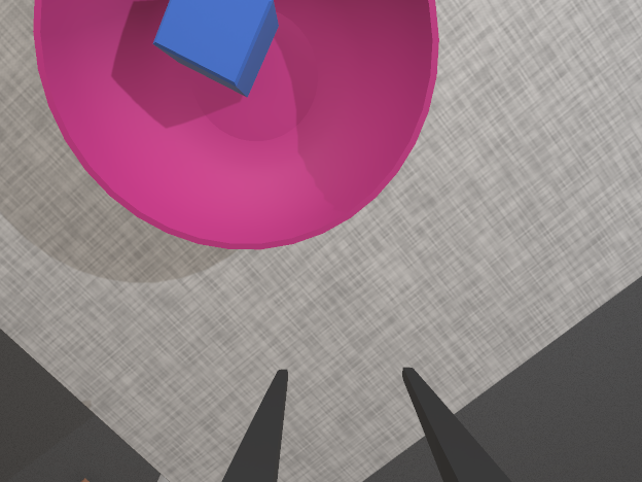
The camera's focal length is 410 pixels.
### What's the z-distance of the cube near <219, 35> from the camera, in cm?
18.9

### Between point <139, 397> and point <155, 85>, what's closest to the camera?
point <155, 85>

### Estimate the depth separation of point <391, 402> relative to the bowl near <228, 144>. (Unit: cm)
4.5

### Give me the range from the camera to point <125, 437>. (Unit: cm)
28.4

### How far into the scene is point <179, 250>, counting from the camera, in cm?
25.8

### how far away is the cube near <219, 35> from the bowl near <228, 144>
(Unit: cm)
6.5

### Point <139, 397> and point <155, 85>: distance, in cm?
19.9

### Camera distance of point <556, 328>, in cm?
27.9

